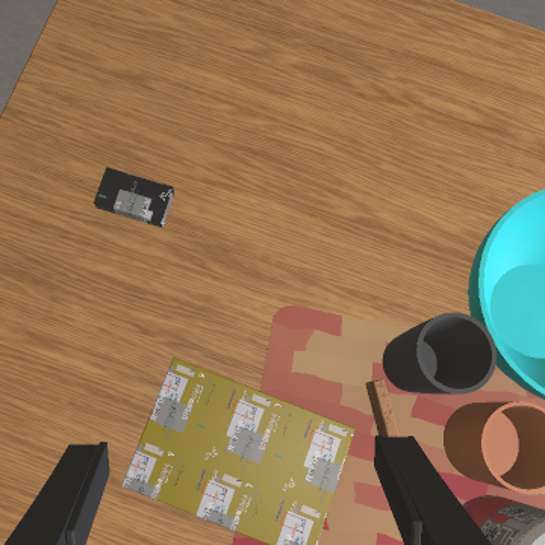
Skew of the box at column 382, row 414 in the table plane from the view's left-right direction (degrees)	77°
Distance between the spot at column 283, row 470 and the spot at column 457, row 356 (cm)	15 centimetres
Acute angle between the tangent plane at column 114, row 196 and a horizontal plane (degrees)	0°
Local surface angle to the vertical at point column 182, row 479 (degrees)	90°
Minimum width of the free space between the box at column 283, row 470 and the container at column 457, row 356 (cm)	5 centimetres
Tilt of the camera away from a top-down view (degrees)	14°
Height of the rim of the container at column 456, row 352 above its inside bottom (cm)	9 centimetres
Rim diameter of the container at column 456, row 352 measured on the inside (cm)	5 centimetres
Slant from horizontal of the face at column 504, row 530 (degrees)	90°
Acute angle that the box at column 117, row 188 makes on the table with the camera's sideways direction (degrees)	16°
